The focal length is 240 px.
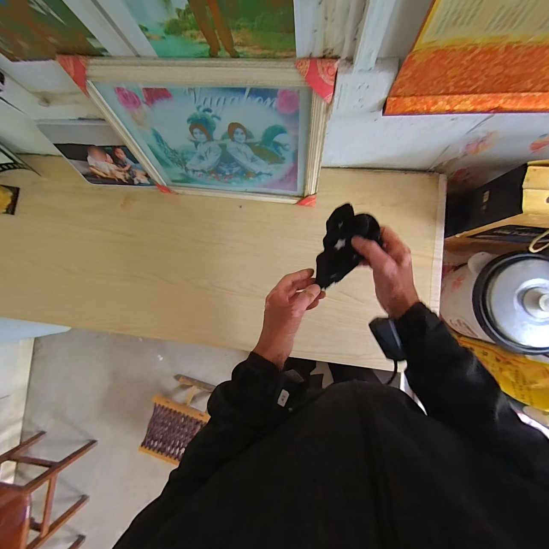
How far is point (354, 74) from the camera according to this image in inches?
14.43

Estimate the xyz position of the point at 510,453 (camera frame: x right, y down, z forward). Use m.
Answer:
(0.257, 0.195, 0.259)

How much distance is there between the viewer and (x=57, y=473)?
1.317 meters

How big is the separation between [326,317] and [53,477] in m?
1.786

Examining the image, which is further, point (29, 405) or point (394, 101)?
point (29, 405)

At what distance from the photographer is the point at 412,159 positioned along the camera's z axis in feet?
2.040

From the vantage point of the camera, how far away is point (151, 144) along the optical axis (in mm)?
581

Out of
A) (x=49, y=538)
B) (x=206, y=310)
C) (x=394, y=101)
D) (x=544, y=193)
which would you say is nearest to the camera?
(x=394, y=101)

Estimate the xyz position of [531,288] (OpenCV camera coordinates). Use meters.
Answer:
(0.638, 0.035, 0.593)

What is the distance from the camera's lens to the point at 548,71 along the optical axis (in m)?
0.333

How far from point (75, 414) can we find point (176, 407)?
0.948 metres

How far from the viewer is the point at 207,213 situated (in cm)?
74.3

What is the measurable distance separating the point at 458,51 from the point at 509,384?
0.781 metres

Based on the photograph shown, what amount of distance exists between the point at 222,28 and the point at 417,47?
0.880 ft

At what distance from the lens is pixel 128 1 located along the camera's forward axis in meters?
0.320

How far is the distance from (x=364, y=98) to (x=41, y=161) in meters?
0.988

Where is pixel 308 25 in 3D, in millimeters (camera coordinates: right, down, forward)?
(46, -335, 321)

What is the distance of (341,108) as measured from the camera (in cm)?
43.4

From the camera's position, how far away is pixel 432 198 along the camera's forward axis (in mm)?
666

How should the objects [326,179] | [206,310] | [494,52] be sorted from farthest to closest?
[206,310]
[326,179]
[494,52]

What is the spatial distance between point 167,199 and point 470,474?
0.857 m

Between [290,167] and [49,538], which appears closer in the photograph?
[290,167]

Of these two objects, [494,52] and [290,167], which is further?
[290,167]
